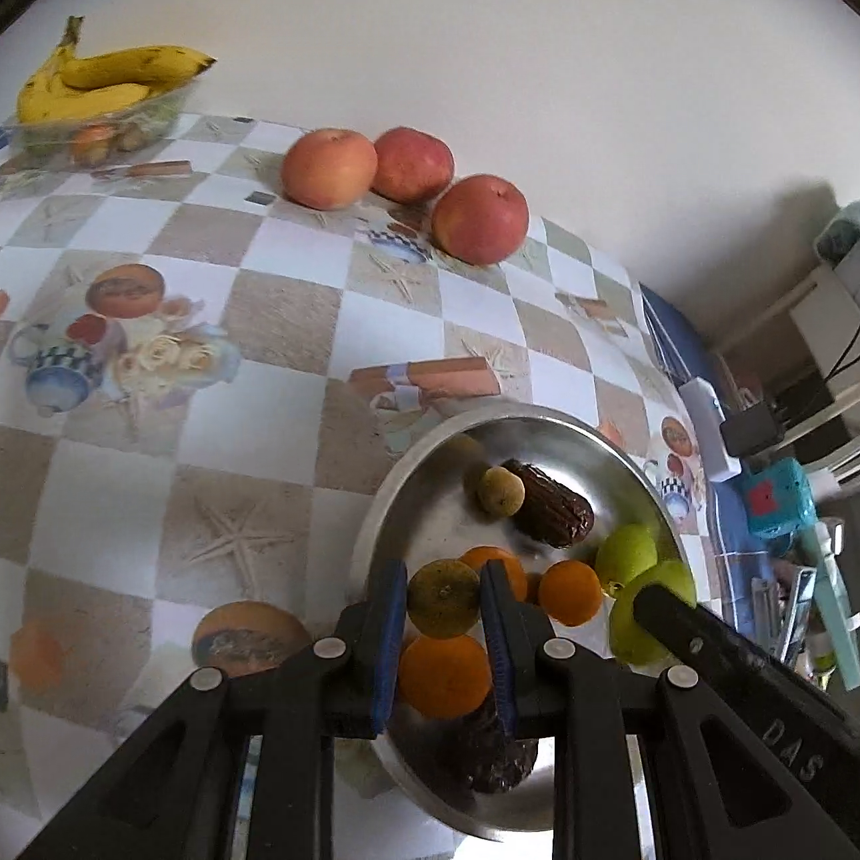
The orange located at [445, 677] has a depth from the camera of fourteen centimetres.
Out of the steel bowl located at [385, 501] and the greenish-yellow citrus located at [443, 597], the one further from the camera is the steel bowl.
Relative to the camera, the small tan fruit located at [500, 491] sits at a depth of twenty-one centimetres.
